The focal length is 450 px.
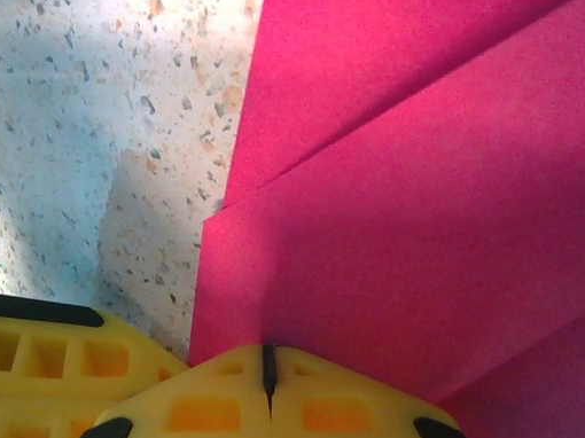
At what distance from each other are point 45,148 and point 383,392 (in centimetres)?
10.6

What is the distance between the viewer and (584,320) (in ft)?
0.208

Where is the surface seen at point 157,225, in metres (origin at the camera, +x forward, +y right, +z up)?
(0.103, -0.031, -0.001)

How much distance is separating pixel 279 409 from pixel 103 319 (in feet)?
0.198

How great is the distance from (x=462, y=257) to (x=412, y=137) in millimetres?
20

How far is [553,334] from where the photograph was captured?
0.066m

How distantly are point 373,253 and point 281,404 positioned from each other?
28mm

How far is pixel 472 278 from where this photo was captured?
7.1 centimetres

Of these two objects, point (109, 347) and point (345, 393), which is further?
point (109, 347)

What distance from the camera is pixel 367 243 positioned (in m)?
0.077

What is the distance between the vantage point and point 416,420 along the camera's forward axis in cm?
6.4

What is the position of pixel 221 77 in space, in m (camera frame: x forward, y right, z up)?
(0.080, -0.013, 0.026)

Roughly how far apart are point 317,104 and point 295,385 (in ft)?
0.148

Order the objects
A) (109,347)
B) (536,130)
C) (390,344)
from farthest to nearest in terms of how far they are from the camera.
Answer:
(109,347) > (390,344) > (536,130)

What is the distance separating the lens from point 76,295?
0.134 m

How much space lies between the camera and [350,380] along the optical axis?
0.249ft

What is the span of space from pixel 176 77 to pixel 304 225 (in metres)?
0.039

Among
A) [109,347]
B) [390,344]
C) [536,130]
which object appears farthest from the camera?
[109,347]

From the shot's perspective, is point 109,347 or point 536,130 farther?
point 109,347

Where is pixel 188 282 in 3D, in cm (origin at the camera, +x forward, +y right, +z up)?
(10.3, -2.4, -1.5)

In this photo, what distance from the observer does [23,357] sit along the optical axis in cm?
9.1

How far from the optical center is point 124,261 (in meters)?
0.115

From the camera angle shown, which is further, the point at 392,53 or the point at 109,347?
the point at 109,347
